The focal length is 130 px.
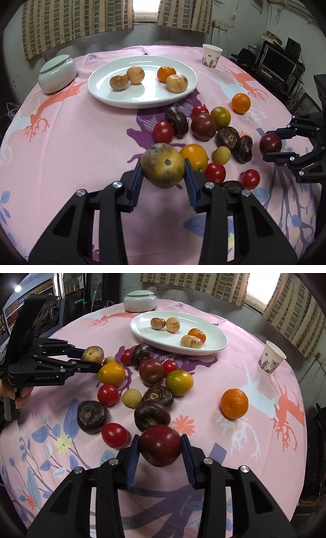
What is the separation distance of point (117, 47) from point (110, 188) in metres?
1.03

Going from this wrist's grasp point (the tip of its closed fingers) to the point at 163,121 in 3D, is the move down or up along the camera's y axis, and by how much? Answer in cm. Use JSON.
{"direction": "up", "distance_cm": 4.5}

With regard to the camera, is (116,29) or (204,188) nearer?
(204,188)

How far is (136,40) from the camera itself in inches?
31.06

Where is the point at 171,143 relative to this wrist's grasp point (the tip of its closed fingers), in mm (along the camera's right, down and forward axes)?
(12, -13, 50)

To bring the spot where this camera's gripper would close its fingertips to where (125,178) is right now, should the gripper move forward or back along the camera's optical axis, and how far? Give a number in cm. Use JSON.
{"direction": "back", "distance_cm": 4.1}

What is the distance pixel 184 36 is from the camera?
2.834 feet

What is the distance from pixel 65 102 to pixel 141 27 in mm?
871

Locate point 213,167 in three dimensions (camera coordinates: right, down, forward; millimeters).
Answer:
(59, 44, 133)

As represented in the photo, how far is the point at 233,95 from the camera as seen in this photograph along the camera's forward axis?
291 millimetres

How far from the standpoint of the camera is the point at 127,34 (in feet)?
2.39

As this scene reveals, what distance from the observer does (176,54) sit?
16.99 inches

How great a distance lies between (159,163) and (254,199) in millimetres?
77

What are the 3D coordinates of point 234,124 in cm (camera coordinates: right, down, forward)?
(14.5, -1.1, 22.3)

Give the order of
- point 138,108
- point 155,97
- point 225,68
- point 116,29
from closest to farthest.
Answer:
point 138,108, point 155,97, point 225,68, point 116,29

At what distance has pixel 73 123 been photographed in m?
0.18

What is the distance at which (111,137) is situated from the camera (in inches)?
6.93

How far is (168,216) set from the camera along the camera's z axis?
0.384 feet

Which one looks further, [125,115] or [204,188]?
[125,115]

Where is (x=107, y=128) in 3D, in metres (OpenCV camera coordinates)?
(-0.088, -0.001, 0.186)

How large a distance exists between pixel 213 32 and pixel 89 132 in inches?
51.61

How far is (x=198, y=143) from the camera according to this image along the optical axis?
18.4 cm

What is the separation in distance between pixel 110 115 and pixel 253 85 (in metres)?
0.45

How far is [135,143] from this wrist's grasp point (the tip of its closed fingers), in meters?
0.06

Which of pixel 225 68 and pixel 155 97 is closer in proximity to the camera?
pixel 155 97

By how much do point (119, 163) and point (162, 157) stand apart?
0.258ft

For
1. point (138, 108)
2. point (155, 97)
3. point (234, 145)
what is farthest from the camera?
point (155, 97)
